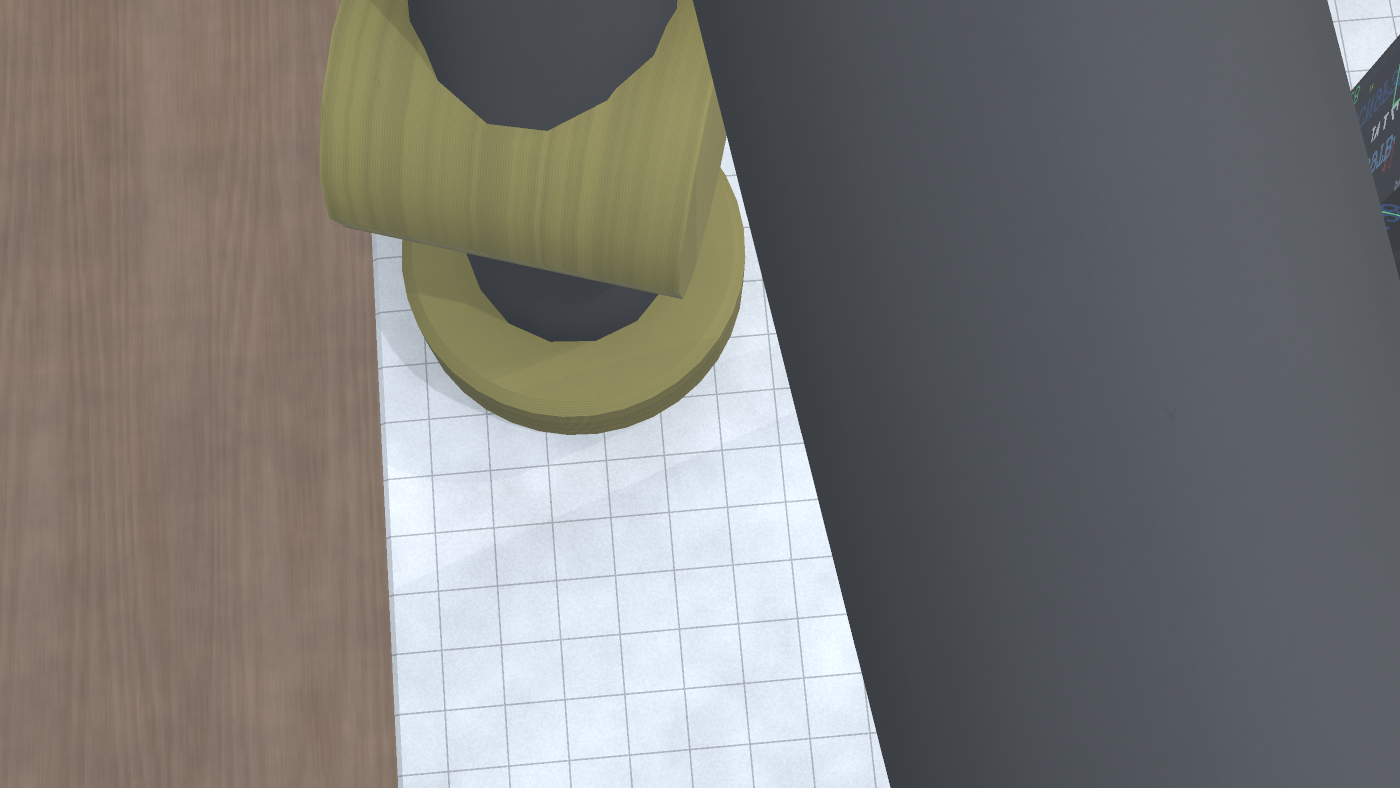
camera range to the point at (1311, 718) ... 17 cm
camera-to-point at (850, 229) distance ... 18 cm
the point at (159, 4) depth ... 163 cm
which farther the point at (605, 165) vs the point at (666, 341) ... The point at (666, 341)
measured distance the point at (605, 165) to the point at (1022, 215) ... 28 cm
